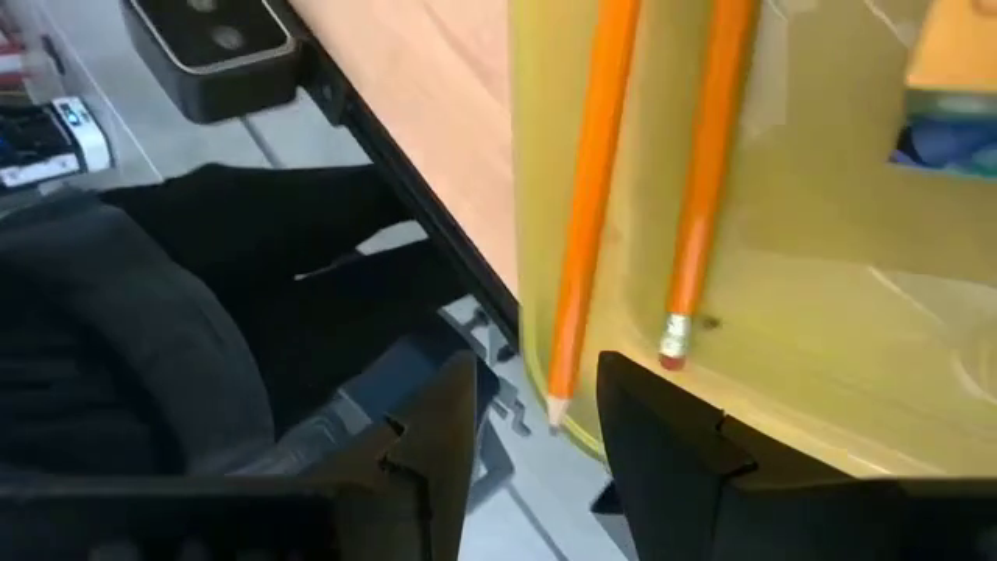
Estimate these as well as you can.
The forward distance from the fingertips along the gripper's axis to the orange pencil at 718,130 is 1.3 cm.
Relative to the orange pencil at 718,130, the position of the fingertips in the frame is lower.
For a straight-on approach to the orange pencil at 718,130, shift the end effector 3.6 cm right and 4.9 cm up.
